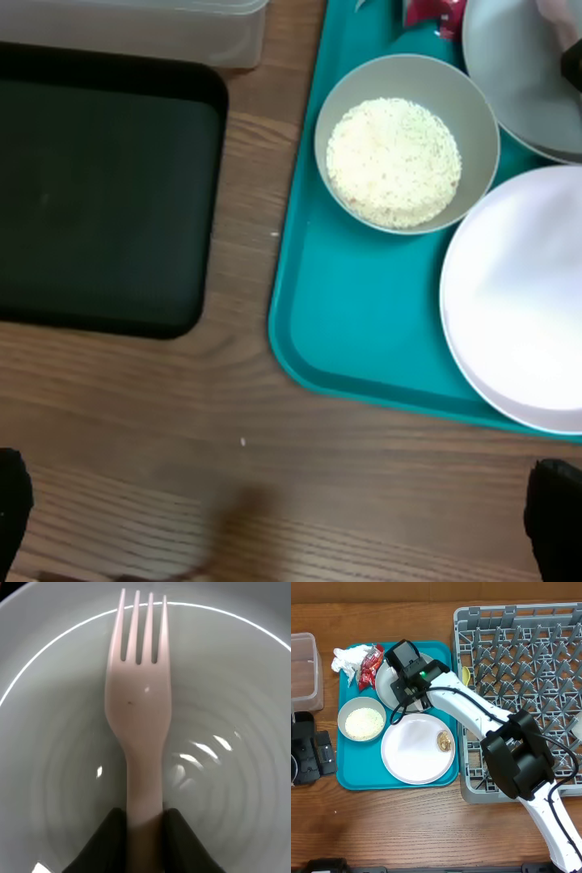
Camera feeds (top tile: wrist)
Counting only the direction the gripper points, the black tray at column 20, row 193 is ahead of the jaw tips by 307 mm.
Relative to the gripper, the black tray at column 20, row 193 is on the left.
